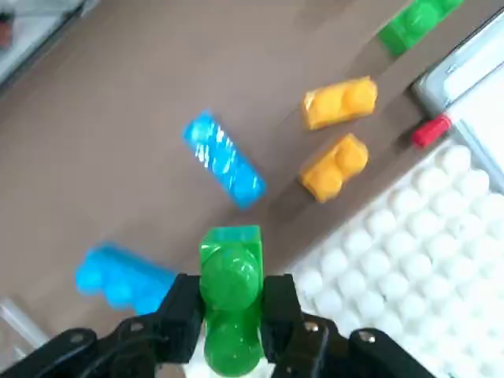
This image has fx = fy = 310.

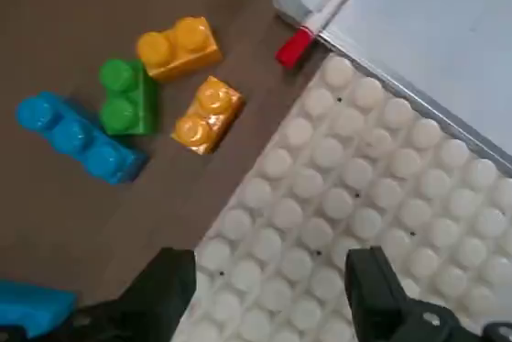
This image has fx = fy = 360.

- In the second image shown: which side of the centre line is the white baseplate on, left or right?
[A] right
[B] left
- A
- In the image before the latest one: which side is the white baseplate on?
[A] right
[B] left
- A
